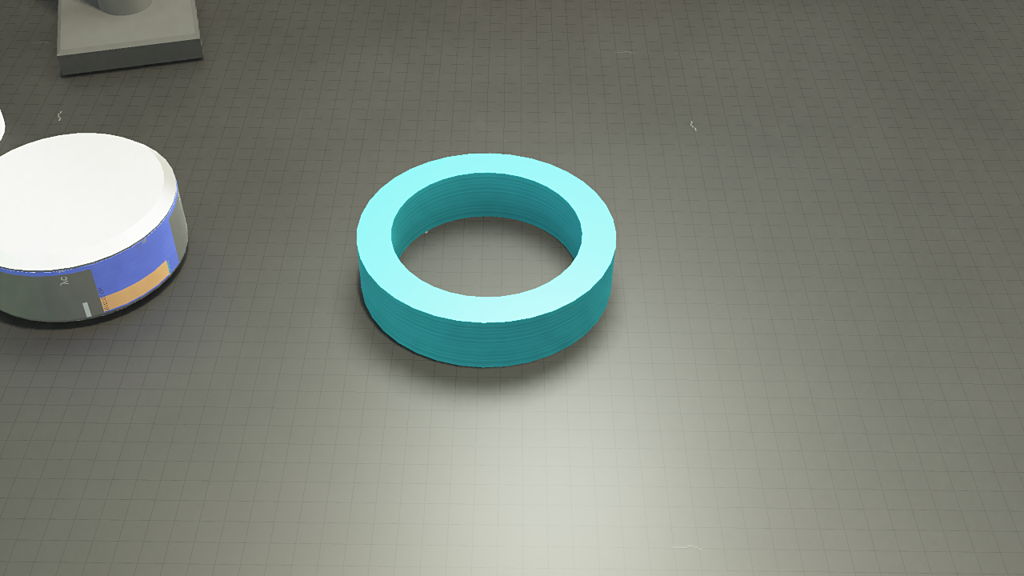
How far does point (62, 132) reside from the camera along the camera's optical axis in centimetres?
53.8

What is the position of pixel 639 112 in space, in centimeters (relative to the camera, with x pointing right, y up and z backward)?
(6.2, 8.6, -55.8)

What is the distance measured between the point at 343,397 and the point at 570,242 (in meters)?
0.12

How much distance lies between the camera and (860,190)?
51.6cm

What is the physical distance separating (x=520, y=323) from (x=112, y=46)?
283mm

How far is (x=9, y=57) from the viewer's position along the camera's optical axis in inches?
23.00

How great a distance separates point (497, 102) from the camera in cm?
56.2

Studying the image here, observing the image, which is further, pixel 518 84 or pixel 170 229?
pixel 518 84

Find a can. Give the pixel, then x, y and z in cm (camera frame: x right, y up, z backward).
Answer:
(86, 226), at (-16.2, 2.3, -43.5)

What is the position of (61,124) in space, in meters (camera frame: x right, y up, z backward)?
(-0.214, 0.078, -0.543)

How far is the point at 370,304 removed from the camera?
447 millimetres

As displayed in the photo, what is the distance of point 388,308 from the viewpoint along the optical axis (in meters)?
0.43

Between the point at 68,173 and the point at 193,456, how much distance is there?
0.451 ft

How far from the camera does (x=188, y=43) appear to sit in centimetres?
57.6

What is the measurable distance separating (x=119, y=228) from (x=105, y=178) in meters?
0.03

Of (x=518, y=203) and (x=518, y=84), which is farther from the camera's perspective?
(x=518, y=84)

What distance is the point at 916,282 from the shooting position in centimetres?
47.2
